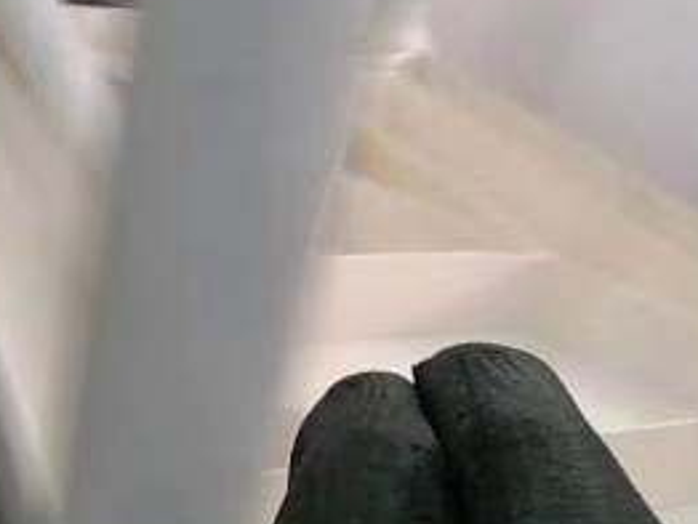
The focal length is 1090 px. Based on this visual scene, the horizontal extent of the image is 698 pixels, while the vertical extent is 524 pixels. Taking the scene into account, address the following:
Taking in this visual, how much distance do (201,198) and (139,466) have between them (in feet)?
0.15

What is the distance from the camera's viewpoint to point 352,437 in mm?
79

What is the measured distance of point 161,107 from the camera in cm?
15.1

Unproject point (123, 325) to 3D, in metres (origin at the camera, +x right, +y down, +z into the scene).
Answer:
(-0.034, 0.010, 0.163)

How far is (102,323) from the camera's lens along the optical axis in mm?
166

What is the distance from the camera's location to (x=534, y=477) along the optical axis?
7.0cm

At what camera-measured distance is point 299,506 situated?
7.4 centimetres

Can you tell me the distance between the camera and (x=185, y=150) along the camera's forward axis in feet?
0.50

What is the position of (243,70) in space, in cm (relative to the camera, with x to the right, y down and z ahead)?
(-1.4, -2.6, 14.7)

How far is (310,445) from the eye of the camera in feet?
0.28

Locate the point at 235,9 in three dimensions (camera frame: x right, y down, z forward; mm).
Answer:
(-15, -33, 145)

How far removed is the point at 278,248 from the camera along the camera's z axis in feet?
0.52

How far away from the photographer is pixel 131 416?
168mm
